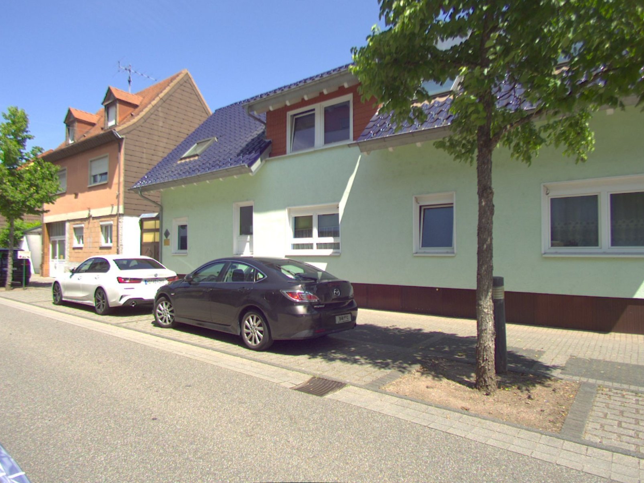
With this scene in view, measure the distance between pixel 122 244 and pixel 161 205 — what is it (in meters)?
3.68

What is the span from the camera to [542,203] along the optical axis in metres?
8.31

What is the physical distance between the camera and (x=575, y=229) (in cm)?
817

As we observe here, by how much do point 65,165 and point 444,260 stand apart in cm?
2194

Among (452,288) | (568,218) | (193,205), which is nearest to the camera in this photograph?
(568,218)

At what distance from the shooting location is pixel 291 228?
1236 cm

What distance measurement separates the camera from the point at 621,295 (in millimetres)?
7550

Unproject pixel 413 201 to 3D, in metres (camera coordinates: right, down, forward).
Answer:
(2.21, -0.95, 9.90)

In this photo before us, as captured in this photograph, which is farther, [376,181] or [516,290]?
[376,181]

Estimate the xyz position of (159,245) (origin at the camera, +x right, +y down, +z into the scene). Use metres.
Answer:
(-6.69, 0.16, 16.17)

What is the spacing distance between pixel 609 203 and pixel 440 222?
324 cm

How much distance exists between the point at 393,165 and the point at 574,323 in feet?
16.8

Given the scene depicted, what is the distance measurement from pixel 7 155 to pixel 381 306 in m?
15.6

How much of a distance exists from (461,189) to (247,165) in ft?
20.3

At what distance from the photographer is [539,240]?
8319mm

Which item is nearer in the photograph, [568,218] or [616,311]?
[616,311]

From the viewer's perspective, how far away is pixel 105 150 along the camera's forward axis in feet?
63.4

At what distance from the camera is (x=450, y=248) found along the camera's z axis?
9481mm

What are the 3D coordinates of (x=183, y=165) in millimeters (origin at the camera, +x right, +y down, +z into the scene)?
(-5348, -2858, 15268)

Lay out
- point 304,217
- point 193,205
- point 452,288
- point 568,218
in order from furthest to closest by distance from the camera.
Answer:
1. point 193,205
2. point 304,217
3. point 452,288
4. point 568,218

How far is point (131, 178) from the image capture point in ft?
61.1

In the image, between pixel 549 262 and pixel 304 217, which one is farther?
pixel 304 217

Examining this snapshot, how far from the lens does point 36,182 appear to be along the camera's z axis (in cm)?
1553
